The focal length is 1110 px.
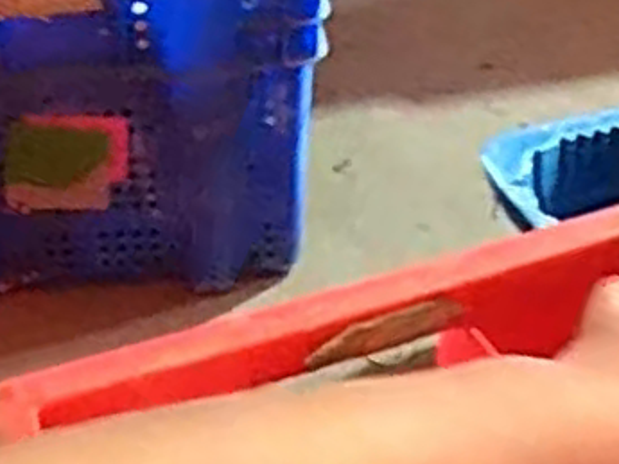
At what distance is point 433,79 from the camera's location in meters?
1.232

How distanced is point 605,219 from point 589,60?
0.829m

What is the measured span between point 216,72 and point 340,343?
404mm

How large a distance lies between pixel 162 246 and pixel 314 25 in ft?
0.769

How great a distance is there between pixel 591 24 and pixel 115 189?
716mm

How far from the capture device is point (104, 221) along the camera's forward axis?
889 millimetres

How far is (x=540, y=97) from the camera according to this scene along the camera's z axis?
3.795ft

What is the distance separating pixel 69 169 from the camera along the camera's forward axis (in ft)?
2.802

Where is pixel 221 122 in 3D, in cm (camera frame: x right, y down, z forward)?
(-6.9, -8.4, 84.8)

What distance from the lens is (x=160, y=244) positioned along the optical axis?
914mm

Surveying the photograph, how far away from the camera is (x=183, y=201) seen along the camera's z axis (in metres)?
0.890

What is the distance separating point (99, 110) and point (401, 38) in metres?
0.577

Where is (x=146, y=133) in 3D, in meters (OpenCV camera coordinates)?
(-0.127, -0.076, 0.845)

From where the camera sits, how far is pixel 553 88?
1170 millimetres

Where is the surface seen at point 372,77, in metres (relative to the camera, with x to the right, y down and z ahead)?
(0.065, -0.170, 1.224)

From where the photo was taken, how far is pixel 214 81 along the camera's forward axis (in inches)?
32.28

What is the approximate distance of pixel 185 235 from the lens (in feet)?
2.992
